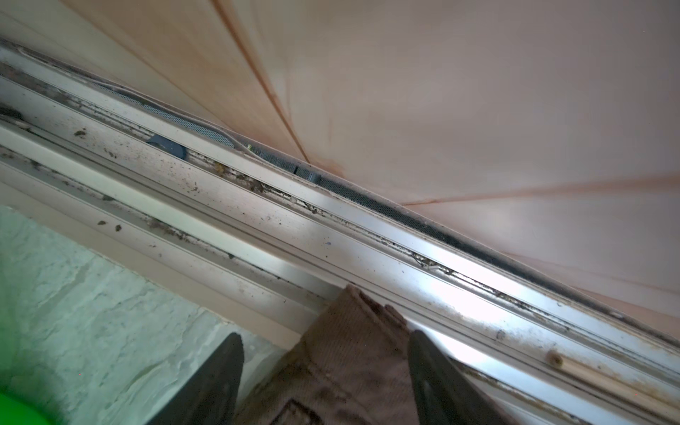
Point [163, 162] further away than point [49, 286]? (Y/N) Y.
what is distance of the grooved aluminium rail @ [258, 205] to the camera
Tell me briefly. Close to 16.1 cm.
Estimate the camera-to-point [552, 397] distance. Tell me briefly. The depth is 12.8 cm.
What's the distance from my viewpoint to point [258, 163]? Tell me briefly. About 16.2 cm.
